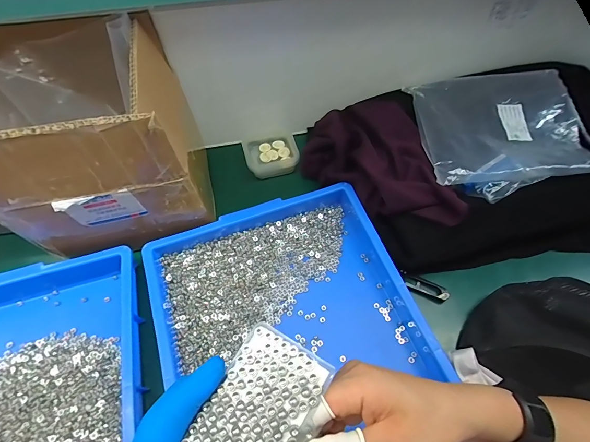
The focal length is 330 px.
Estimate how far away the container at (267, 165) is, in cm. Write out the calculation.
Edge pixels: (245, 161), (298, 150)
True size: about 8.9 cm
Apparent size = sqrt((298 - 245)^2 + (161 - 150)^2) = 54 px
Depth = focal length * true size / apparent size = 330 * 8.9 / 54 = 54.4 cm
